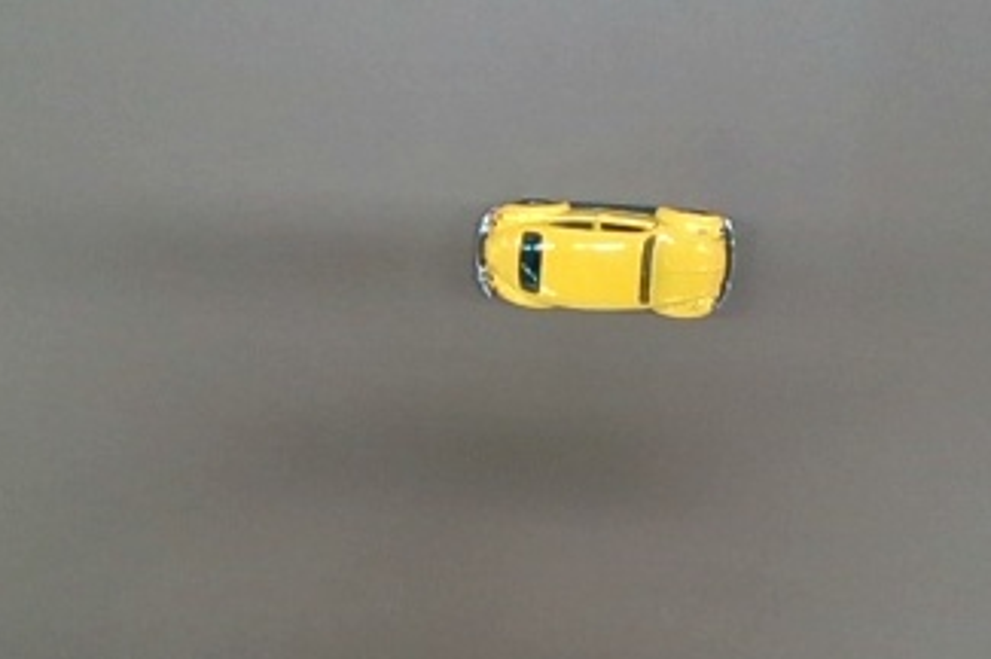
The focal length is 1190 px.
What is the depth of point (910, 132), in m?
0.515
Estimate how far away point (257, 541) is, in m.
0.564
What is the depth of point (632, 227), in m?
0.504
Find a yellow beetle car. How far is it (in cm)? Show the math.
Pixel: (550, 251)
Edges: (476, 248), (731, 267)
Size in pixels = √((731 − 476)² + (267 − 248)²) = 256 px
Actual size ≈ 11.1 cm
Distance = focal length × actual size / size in pixels = 1190 × 11.1 / 256 = 51.6 cm
